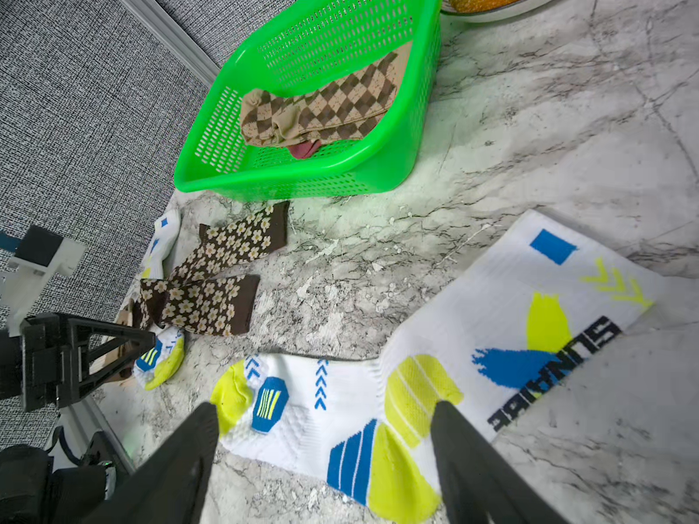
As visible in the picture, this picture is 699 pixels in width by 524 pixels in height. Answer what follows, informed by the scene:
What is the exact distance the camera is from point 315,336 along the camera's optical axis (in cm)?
30.5

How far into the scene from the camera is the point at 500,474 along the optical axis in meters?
0.070

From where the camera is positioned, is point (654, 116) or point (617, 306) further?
point (654, 116)

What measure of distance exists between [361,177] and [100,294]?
67.2 cm

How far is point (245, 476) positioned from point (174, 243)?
436mm

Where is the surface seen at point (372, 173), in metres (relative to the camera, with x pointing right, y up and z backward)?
(0.020, 0.077, -0.273)

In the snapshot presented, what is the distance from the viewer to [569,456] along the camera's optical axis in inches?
7.23

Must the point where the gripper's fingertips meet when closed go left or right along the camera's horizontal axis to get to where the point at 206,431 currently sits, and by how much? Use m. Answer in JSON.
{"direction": "left", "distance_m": 0.035}

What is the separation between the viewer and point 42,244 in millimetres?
243

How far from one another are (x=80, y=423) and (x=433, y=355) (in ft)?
2.123

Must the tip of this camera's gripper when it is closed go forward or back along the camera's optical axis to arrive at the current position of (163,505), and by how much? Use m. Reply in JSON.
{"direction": "back", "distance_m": 0.031}

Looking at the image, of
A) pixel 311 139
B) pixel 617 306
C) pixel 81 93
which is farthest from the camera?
pixel 81 93

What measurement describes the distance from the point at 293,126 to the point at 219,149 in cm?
16.3

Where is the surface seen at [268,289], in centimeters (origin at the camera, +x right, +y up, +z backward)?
(-10.5, -3.2, -36.8)

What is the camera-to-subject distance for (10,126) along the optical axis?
1.553 feet

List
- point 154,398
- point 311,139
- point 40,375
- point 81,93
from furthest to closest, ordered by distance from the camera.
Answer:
point 81,93
point 154,398
point 311,139
point 40,375

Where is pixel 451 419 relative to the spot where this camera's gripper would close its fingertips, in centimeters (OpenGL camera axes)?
(3.8, 0.5, 0.5)

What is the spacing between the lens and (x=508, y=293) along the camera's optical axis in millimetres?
228

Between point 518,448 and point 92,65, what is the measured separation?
886 millimetres

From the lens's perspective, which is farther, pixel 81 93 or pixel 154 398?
pixel 81 93

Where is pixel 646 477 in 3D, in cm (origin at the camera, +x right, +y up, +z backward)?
(15.0, -10.3, -16.8)

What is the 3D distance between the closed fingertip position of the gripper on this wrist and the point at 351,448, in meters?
0.171

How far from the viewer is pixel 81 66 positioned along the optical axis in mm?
543

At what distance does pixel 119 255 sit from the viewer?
0.629 meters

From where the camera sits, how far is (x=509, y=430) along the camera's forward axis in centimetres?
20.2

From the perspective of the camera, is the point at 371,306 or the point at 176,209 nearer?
the point at 371,306

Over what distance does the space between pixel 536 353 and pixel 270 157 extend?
1.368ft
